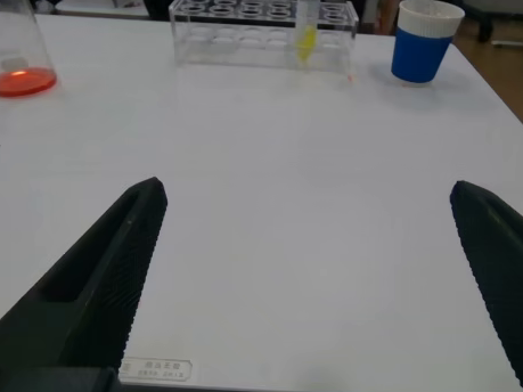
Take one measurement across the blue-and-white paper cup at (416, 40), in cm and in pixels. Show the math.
True size ~ 6.3 cm
Edge pixels: (396, 38), (448, 44)
Size in pixels = sqrt((448 - 396)**2 + (44 - 38)**2) = 52 px
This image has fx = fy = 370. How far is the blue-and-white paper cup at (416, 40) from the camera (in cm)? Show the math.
Depth = focal length * true size / size in pixels = 370 * 6.3 / 52 = 44.8 cm
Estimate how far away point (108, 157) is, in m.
0.350
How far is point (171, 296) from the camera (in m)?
0.243
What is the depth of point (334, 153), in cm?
37.3
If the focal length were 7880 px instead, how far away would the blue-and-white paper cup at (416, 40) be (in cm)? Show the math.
Depth = focal length * true size / size in pixels = 7880 * 6.3 / 52 = 954.7 cm
